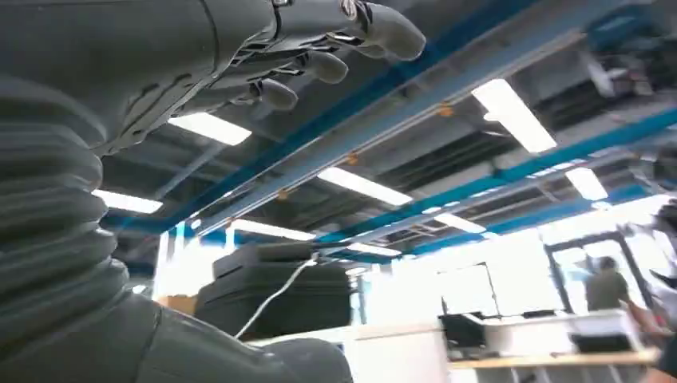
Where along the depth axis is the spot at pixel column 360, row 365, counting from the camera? around 39.2 cm
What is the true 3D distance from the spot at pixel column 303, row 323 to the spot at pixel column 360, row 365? around 15.3 cm
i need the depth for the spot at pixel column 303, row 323 around 52.2 cm
